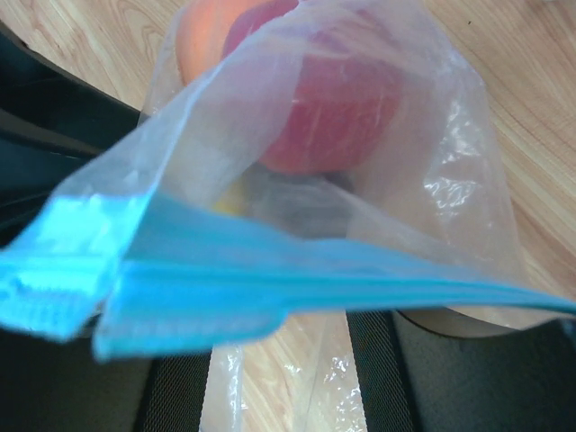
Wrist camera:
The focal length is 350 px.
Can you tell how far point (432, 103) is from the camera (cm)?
It's about 21.1 centimetres away.
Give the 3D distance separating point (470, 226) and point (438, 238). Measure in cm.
About 1.9 centimetres, straight-line.
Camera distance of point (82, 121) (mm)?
Looks like 196 millimetres.
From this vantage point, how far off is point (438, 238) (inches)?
Its depth is about 8.2 inches.
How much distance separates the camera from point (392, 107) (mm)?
Somewhere near 220 millimetres.
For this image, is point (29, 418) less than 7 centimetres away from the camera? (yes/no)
Yes.
